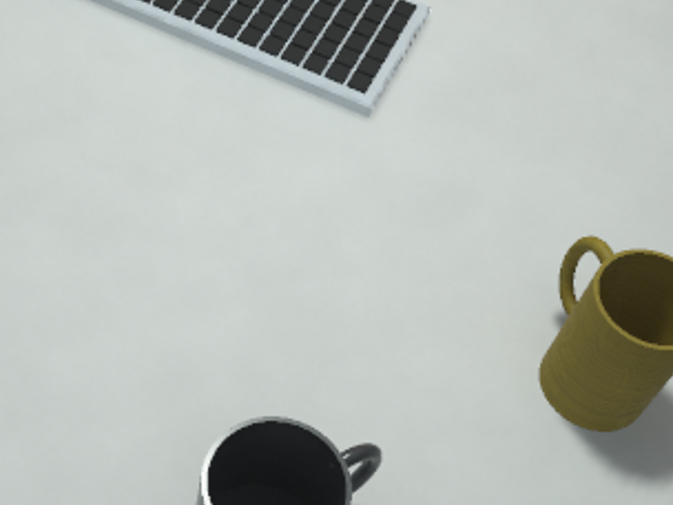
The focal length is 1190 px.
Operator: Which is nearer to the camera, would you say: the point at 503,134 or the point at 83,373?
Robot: the point at 83,373
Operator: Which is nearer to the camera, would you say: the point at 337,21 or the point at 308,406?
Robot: the point at 308,406
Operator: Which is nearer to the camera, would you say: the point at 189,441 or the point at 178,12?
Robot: the point at 189,441
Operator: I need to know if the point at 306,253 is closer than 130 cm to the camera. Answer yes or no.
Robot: yes
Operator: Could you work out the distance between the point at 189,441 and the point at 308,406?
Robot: 8.4 cm
